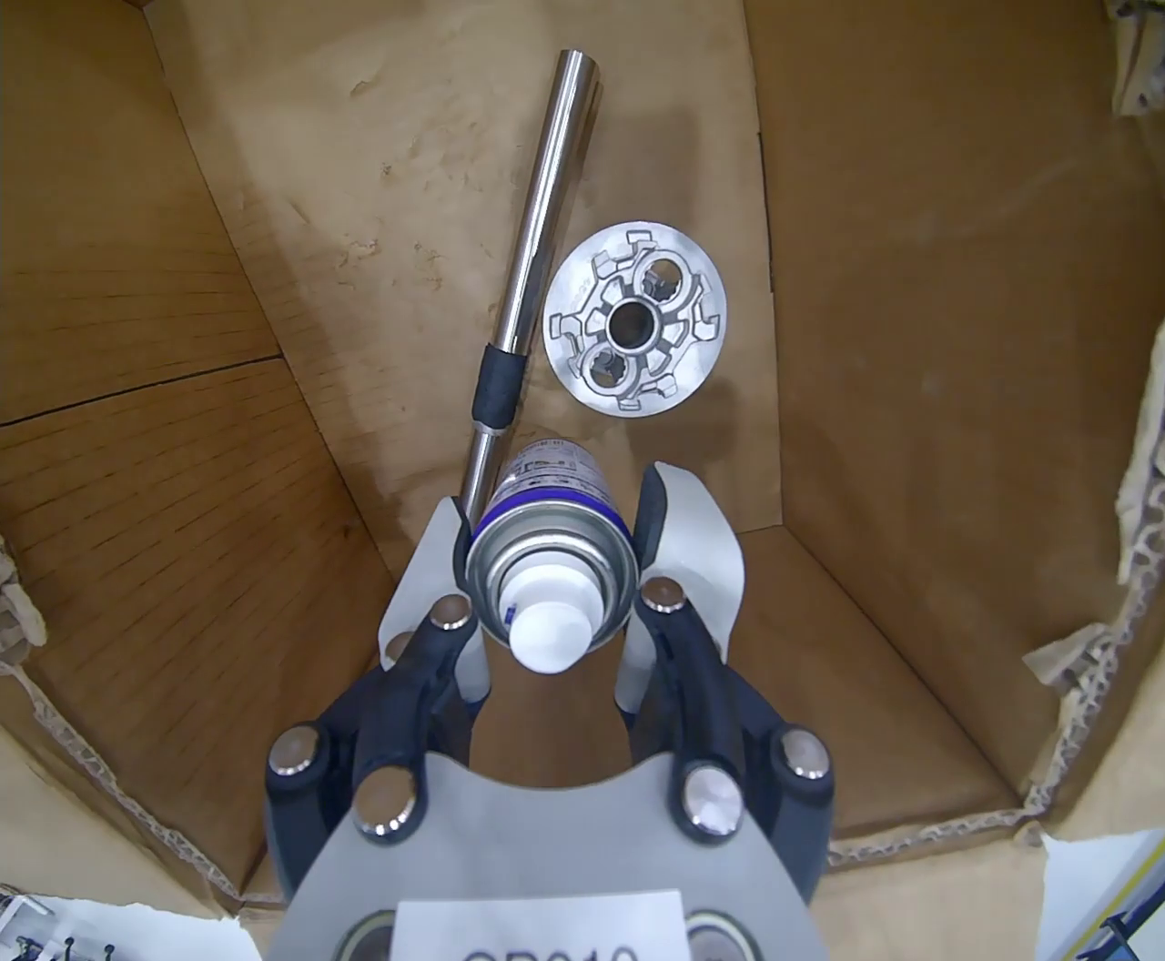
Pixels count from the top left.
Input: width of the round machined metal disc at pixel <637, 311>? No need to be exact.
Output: 6 centimeters.
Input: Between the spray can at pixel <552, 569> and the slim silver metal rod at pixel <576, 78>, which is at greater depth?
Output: The slim silver metal rod.
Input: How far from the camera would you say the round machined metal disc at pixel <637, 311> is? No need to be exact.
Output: 14 centimeters.
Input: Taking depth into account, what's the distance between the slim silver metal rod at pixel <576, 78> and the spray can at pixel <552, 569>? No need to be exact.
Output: 17 centimeters.
